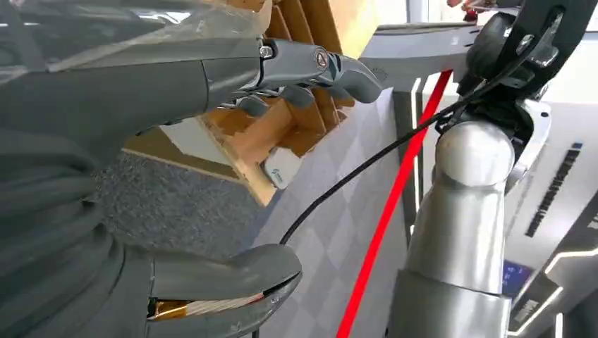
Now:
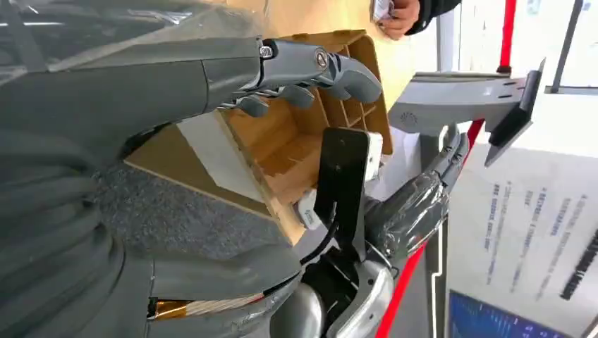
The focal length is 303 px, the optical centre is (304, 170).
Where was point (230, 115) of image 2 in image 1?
hidden
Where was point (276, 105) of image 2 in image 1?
hidden
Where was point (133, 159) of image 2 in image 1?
hidden
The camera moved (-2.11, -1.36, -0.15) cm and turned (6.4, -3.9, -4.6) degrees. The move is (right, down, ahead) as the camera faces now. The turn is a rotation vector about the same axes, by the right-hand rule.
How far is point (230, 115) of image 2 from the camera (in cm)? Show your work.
Same point in image 1: hidden, so can't triangulate
Depth by eye ≈ 34.5 cm
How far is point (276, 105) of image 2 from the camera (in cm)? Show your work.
Same point in image 1: hidden, so can't triangulate
Depth by eye ≈ 37.3 cm
